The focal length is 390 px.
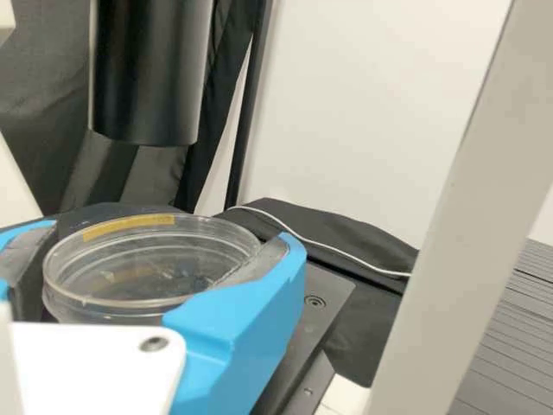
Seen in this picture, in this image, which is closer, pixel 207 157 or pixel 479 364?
pixel 479 364

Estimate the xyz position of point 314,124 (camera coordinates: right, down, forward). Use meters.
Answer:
(0.099, -0.217, 1.021)

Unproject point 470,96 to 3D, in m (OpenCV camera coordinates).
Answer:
(0.421, -0.239, 0.849)

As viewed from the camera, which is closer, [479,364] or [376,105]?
[479,364]

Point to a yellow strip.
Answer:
(130, 226)

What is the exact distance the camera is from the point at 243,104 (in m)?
1.086

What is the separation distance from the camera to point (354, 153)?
0.989 meters

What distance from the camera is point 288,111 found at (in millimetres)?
1047

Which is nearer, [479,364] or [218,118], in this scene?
[479,364]

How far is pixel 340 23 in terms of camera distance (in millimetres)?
939

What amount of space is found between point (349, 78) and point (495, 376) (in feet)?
2.720

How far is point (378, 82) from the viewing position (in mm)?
927

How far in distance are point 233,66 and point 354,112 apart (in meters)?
0.377

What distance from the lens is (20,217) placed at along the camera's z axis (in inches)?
9.12

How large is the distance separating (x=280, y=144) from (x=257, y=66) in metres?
0.216

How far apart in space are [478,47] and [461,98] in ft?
0.341

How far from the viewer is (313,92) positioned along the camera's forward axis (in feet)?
3.297

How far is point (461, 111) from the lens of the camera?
0.863 metres
